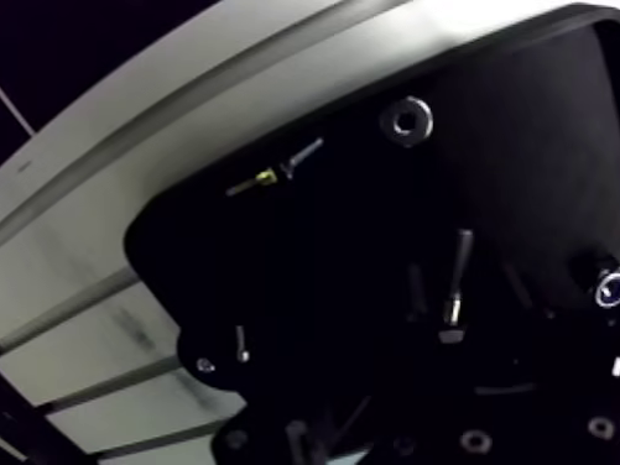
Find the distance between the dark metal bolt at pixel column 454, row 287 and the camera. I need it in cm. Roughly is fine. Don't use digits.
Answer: eighteen centimetres
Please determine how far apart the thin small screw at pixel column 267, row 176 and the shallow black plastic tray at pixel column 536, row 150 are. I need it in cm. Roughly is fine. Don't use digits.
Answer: ten centimetres
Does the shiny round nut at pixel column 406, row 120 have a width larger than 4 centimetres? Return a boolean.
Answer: false
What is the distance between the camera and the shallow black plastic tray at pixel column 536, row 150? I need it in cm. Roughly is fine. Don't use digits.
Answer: sixteen centimetres
